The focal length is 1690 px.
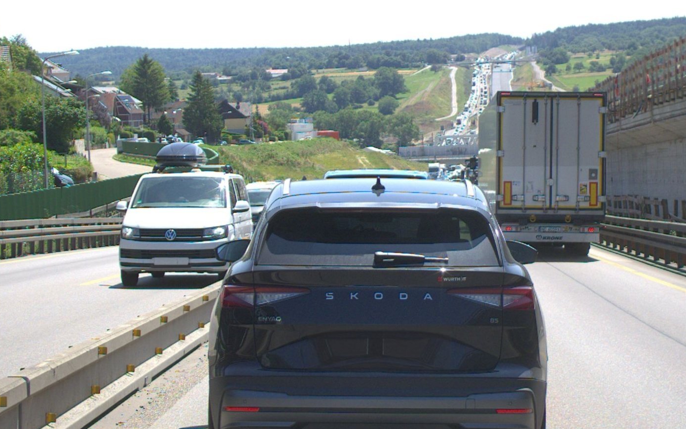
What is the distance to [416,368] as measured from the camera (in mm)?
8188

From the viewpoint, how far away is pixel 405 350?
8.20 meters

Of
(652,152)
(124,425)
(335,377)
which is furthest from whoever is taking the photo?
(652,152)

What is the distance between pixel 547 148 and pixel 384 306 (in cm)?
3185

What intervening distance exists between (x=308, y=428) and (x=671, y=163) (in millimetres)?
58611

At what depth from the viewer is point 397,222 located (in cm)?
840

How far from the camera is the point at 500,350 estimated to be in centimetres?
823

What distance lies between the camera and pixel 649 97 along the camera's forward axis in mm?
62661

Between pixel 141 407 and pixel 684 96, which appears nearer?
pixel 141 407

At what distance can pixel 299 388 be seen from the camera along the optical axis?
8192 mm

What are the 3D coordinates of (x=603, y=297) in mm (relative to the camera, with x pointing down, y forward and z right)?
(1231, 25015, 3861)

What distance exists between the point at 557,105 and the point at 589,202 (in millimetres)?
2376

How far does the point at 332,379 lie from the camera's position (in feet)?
26.8

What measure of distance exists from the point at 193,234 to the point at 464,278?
67.6ft

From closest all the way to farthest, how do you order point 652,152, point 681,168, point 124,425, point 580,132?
point 124,425 < point 580,132 < point 681,168 < point 652,152

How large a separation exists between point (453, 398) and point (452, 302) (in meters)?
0.46

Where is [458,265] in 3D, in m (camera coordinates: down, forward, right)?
(0.25, 8.26, 0.57)

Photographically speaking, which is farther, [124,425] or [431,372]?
[124,425]

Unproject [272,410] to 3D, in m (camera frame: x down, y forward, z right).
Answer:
(0.94, 8.13, -0.34)

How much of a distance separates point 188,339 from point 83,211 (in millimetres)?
41143

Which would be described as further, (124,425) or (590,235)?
(590,235)

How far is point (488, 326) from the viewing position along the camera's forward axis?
8181 millimetres

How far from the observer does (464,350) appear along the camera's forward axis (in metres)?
8.23
